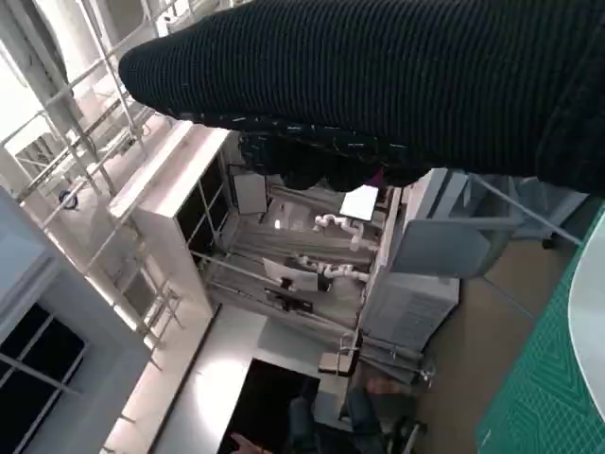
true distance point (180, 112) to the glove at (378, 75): 50 mm
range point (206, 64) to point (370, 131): 39 mm
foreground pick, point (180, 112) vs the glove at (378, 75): the glove at (378, 75)
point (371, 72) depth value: 70 mm
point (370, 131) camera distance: 75 mm
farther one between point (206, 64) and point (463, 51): point (206, 64)
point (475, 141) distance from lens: 66 mm
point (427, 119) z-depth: 68 mm
